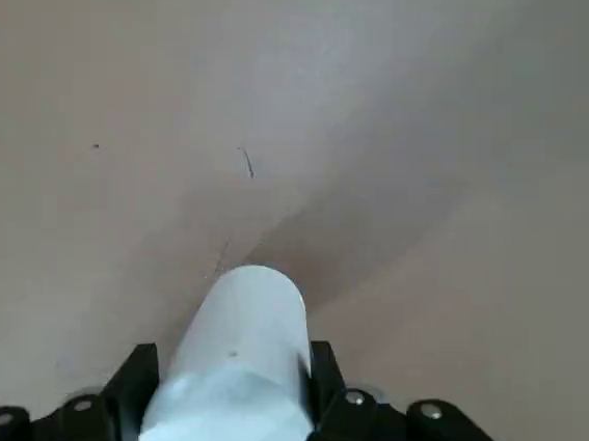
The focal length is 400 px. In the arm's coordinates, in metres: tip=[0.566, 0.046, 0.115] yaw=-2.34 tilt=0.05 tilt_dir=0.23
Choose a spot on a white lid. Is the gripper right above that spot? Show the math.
White lid: pixel (235, 368)
Spot straight below the gripper: (235, 354)
Error right in the image ~ 0.004 m
Error up in the image ~ 0.013 m, after correcting for the viewing angle (in raw pixels, the point is below the landing spot)
Image right, in the arm's axes = (cos(yaw), sin(yaw)) = (cos(-2.34), sin(-2.34)) = (-0.696, -0.718)
Image up, in the arm's axes = (-sin(yaw), cos(yaw)) = (0.718, -0.696)
Move = error right * image right + error up * image up = 0.004 * (-0.696, -0.718) + 0.013 * (0.718, -0.696) = (0.007, -0.012) m
Goal = tip + move = (0.566, 0.046) + (0.007, -0.012) = (0.573, 0.034) m
Length of the move = sqrt(0.007**2 + (-0.012)**2) = 0.014 m
Lined up (within 0.02 m)? 0.014 < 0.02, so yes
